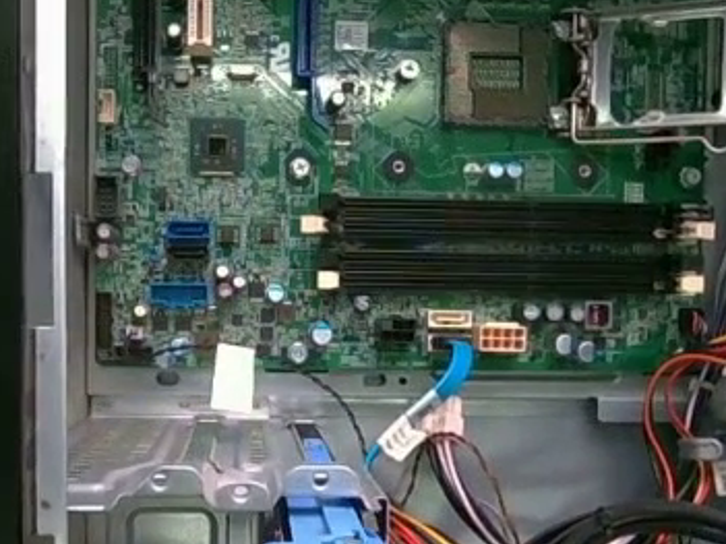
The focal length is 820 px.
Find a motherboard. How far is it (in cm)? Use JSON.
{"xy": [346, 178], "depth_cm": 32.1}
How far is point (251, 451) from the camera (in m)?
0.223
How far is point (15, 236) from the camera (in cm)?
16.4
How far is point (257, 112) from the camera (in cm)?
31.9
